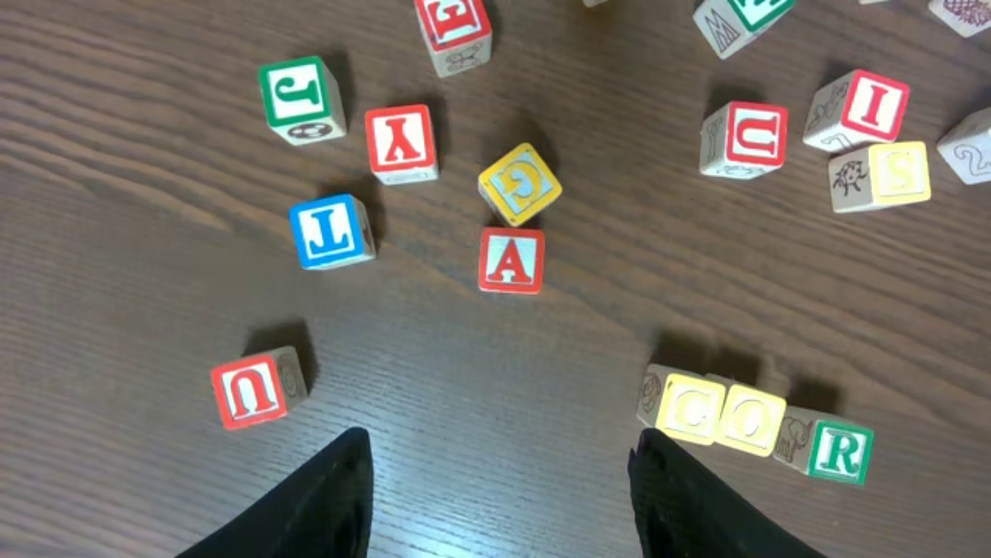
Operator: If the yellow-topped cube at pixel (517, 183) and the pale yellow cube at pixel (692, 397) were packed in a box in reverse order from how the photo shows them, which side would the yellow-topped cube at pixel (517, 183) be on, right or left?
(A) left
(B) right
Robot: B
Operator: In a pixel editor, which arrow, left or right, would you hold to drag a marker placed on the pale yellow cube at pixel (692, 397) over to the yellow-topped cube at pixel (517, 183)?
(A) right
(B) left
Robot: B
